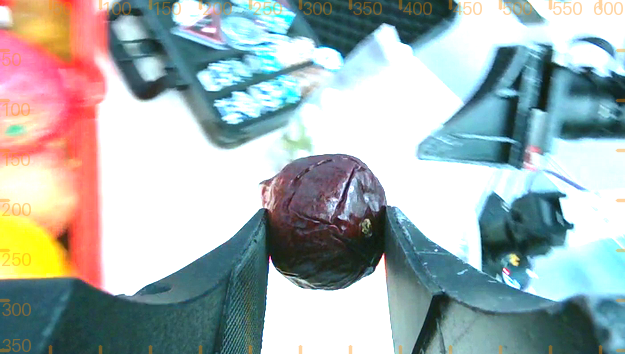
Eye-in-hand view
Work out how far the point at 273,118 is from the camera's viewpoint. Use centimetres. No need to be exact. About 51 centimetres.
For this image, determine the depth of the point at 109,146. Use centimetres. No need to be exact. About 47 centimetres.
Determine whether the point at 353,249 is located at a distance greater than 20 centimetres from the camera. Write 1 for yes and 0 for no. 0
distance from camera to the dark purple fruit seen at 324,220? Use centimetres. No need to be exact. About 12 centimetres.
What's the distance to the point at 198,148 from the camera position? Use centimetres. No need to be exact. About 51 centimetres.
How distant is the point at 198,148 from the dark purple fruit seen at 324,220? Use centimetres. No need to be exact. About 42 centimetres.
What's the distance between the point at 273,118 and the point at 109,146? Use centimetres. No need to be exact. About 20 centimetres.
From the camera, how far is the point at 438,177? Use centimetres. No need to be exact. About 34 centimetres.
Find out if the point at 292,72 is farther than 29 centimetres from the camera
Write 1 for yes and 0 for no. 1
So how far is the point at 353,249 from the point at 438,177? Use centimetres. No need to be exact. About 24 centimetres.
